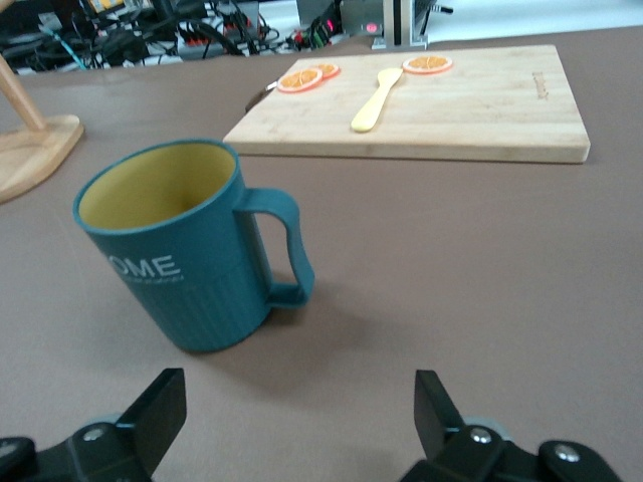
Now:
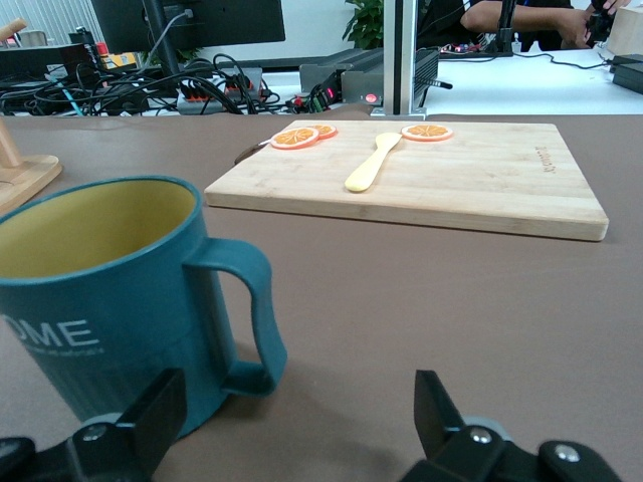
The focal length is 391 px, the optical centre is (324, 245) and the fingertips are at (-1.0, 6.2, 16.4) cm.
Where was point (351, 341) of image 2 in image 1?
[365, 262]
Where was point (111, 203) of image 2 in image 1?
[162, 166]
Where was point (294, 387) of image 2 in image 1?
[322, 299]
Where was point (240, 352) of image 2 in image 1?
[276, 277]
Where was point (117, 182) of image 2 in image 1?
[164, 147]
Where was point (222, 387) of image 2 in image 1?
[266, 302]
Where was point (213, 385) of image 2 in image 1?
[259, 301]
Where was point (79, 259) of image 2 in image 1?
[152, 211]
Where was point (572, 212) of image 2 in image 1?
[558, 138]
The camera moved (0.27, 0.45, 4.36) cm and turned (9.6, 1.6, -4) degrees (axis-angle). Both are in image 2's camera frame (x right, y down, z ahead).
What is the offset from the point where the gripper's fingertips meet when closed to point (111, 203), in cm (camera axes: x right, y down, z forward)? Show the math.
Same point in image 1: (162, 166)
Lens distortion: small
Without the rotation = (162, 166) rotated by (-9.6, -1.6, 4) degrees = (156, 221)
Shift in x = 156 - 111 = 45 px
Pixels from centre = 156 - 324 = -168 px
Depth = (focal length * move right - pixels from centre * move ahead) / shift = (391 * 0.27 - (-168) * 4.36) / 45 = (105.57 - (-732.48)) / 45 = 838.05 / 45 = 18.6 cm
Right of the camera: about -10.3 cm
Down from the camera: about -2.0 cm
From the fingertips = (right, down, depth) - fingertips = (-10.3, -2.0, 18.6) - (-1.0, 6.2, 16.4) = (-9.3, -8.2, 2.2) cm
Between the fingers? no
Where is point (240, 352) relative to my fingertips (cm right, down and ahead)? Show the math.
Same point in image 1: (276, 277)
Lens distortion: small
Without the rotation = (276, 277) rotated by (-9.6, -1.6, 4) degrees = (259, 341)
Shift in x = 259 - 240 = 19 px
Pixels from centre = 259 - 324 = -65 px
Depth = (focal length * move right - pixels from centre * move ahead) / shift = (391 * 0.27 - (-65) * 4.36) / 19 = (105.57 - (-283.4)) / 19 = 388.97 / 19 = 20.5 cm
Right of the camera = (x - centre x) * depth / focal length = (240 - 324) * 20.5 / 391 = -4.4 cm
Down from the camera = (y - centre y) * depth / focal length = (352 - 245) * 20.5 / 391 = 5.6 cm
From the fingertips = (right, down, depth) - fingertips = (-4.4, 5.6, 20.5) - (-1.0, 6.2, 16.4) = (-3.4, -0.6, 4.1) cm
Between the fingers? no
